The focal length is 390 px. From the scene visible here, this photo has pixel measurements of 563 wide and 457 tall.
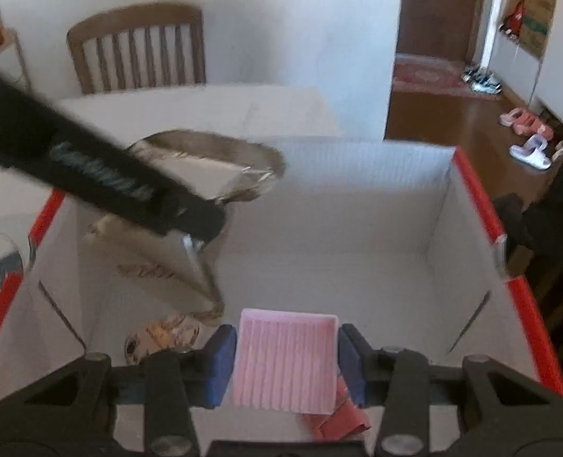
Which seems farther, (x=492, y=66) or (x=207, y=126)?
(x=492, y=66)

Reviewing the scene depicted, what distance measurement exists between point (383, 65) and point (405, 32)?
1.717 meters

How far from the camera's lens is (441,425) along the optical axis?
0.209 m

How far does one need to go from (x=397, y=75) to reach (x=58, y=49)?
6.866ft

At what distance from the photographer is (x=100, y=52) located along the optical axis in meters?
1.090

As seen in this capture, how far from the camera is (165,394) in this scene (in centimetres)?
7.2

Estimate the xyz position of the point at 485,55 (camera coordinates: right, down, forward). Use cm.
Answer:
(152.0, -131.7, 244.5)

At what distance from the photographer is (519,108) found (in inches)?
79.35

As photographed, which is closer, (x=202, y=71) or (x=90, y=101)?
(x=90, y=101)

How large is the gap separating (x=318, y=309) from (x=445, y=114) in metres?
2.165

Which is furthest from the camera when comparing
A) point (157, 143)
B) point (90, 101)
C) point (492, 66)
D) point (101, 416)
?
point (492, 66)

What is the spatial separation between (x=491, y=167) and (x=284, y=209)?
1.784 meters

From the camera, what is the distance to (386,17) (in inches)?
42.39

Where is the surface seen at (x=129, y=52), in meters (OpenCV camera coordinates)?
(-0.497, -0.577, 1.124)

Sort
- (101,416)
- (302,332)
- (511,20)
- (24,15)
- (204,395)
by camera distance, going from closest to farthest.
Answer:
1. (101,416)
2. (204,395)
3. (302,332)
4. (24,15)
5. (511,20)

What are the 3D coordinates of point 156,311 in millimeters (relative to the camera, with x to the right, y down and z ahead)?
(-96, 63, 285)

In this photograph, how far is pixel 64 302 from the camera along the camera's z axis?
233mm

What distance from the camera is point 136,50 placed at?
112.1 cm

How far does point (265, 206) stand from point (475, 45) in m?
2.999

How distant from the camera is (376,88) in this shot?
1.254 m

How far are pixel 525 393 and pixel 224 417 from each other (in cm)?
20.1

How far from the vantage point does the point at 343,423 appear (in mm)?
206
